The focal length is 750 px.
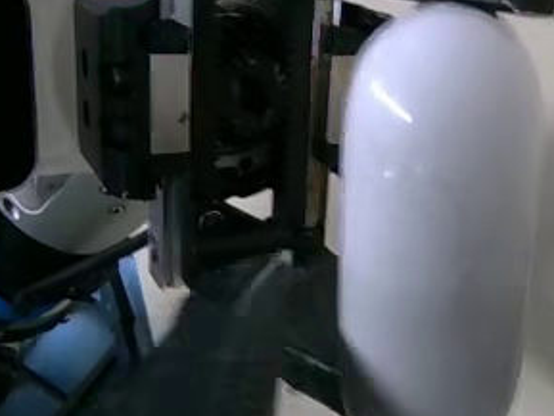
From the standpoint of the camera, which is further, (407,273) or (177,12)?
(177,12)

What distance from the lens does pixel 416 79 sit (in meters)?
0.082

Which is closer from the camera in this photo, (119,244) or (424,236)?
(424,236)

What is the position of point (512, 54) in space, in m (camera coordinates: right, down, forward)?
(0.027, -0.018, 0.084)

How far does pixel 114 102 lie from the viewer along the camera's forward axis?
0.484 feet

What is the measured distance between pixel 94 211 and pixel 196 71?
15.2 centimetres

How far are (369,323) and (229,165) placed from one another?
0.074 meters

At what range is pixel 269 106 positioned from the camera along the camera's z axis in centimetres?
15.6

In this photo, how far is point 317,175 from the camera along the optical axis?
0.161 m

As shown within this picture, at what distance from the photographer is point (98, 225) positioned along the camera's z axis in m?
0.292

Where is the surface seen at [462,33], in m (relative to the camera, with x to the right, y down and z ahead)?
(0.021, -0.020, 0.084)

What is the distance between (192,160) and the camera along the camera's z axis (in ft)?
0.489

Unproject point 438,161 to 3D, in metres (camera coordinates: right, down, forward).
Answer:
(0.017, -0.005, 0.080)

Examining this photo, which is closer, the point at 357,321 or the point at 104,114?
the point at 357,321

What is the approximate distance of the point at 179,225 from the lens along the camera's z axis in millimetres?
151

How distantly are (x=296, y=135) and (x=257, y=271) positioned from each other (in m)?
0.077

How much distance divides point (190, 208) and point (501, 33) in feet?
0.266

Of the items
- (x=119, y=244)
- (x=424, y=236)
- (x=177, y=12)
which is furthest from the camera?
(x=119, y=244)

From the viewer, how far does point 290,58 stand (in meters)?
0.154

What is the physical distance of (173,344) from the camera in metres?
0.076

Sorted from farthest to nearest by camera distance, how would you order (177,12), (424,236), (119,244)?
(119,244) → (177,12) → (424,236)
